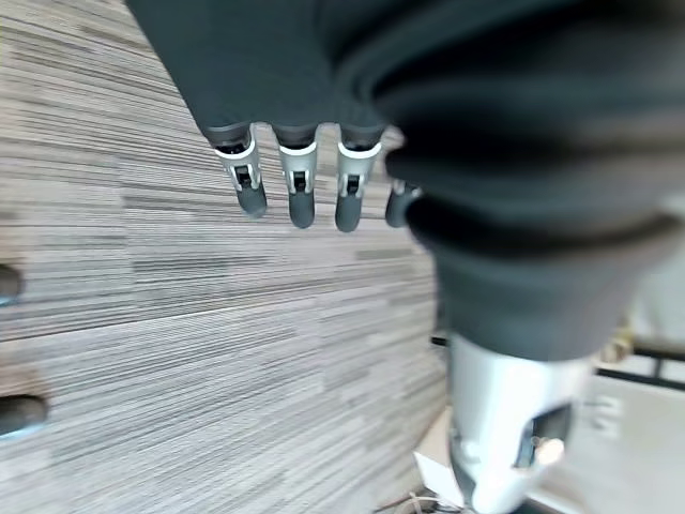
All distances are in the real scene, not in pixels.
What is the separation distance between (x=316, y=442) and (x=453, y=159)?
0.961m

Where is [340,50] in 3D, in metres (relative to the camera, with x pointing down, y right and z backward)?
(-0.041, -0.002, -0.060)

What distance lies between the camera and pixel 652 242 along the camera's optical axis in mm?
60

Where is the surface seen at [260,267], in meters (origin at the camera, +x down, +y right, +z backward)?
(-0.025, -0.201, -0.752)

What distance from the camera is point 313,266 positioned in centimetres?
85.9

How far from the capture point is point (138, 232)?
1.884 ft

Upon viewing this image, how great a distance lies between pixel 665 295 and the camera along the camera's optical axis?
3.432ft

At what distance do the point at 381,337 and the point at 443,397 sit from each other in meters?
0.531

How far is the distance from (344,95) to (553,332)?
0.072 m

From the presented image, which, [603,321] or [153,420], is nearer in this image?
[603,321]

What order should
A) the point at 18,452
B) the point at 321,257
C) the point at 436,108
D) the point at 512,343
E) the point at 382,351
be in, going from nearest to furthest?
1. the point at 436,108
2. the point at 512,343
3. the point at 18,452
4. the point at 321,257
5. the point at 382,351

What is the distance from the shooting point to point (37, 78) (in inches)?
18.45

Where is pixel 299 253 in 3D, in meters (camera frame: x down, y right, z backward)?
(-0.062, -0.126, -0.826)

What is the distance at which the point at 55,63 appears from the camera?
48.1cm

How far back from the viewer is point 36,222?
0.480 meters

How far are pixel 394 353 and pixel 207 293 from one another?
67.4 centimetres

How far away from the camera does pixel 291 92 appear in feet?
0.249

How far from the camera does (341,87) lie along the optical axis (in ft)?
0.230

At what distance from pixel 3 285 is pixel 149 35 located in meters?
0.573

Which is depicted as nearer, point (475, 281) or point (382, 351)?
point (475, 281)

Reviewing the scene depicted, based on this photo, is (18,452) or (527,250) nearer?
(527,250)

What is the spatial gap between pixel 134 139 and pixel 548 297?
678 mm

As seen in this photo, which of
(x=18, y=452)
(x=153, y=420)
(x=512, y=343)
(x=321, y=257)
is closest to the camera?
(x=512, y=343)
